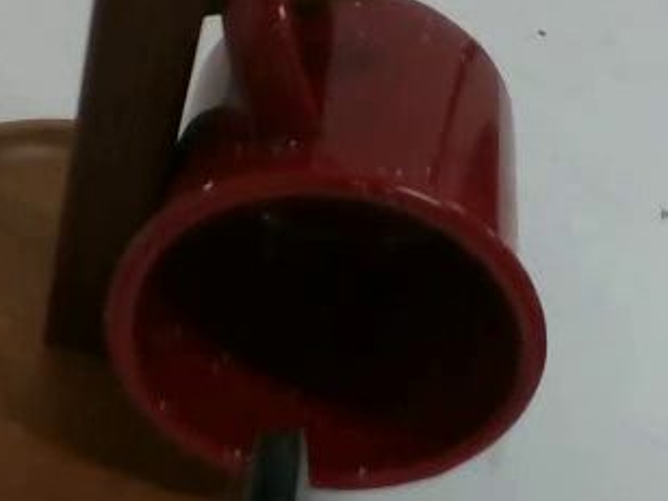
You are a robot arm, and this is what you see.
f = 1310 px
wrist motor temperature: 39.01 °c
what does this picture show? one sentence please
a close-up of a shiny red mug with its opening facing the camera, next to a dark brown post and a round wooden-looking base on a white surface.
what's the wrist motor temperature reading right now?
39.01 °c
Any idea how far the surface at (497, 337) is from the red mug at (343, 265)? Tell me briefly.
approx 0.074 m
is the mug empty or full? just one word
empty
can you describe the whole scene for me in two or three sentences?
a glossy red mug fills most of the view, with its dark inside facing the camera and its handle towards the top. to the left there's a dark brown post and a lighter brown rounded base. the background is a plain white surface with a few dark specks, and a dark gripper tip pokes in at the bottom.
